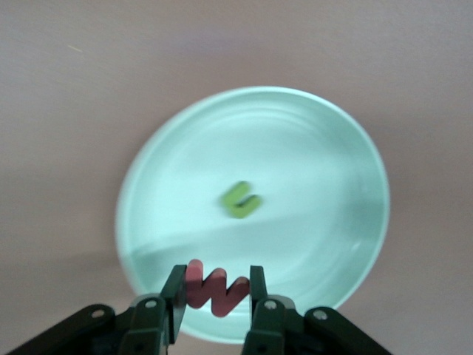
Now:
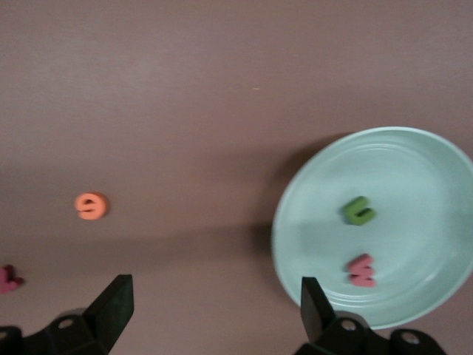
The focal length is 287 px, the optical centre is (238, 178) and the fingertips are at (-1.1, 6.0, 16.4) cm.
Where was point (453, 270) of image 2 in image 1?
[357, 261]
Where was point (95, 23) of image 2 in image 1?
out of view
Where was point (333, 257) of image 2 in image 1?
[216, 261]
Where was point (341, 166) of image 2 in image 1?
[210, 144]
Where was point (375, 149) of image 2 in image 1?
[254, 120]
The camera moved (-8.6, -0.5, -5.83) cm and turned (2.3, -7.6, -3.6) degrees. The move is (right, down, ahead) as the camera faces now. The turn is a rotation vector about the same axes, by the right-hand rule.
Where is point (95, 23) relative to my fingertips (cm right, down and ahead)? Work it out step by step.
In image 1: out of view, so can't triangulate
Depth ≈ 23.7 cm
Right of the camera ≈ -11.9 cm
Down from the camera ≈ -13.0 cm
Offset = (right, down, depth) − fingertips = (-11.9, -13.0, 23.7) − (-1.1, 6.0, 16.4) = (-10.8, -19.0, 7.3) cm
Between the fingers? no
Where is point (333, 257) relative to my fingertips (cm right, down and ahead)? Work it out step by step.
In image 1: (216, 261)
Lens distortion: small
With the camera's turn undone = (216, 261) rotated by (-2.3, 7.6, 3.6) degrees = (248, 273)
Disparity in x = 248 − 333 = -85 px
Pixels from centre = 248 − 238 = 10 px
Depth = (focal length × move right − pixels from centre × move ahead) ÷ disparity = (287 × (-8.6) − 10 × (-5.83)) ÷ (-85) = (-2468.2 − (-58.3)) ÷ (-85) = -2409.9 ÷ (-85) = 28.4 cm
Right of the camera = (x − centre x) × depth ÷ focal length = (333 − 238) × 28.4 ÷ 287 = 9.4 cm
Down from the camera = (y − centre y) × depth ÷ focal length = (257 − 178) × 28.4 ÷ 287 = 7.8 cm
Offset = (right, down, depth) − fingertips = (9.4, 7.8, 28.4) − (-1.1, 6.0, 16.4) = (10.5, 1.8, 12.0) cm
Between the fingers? no
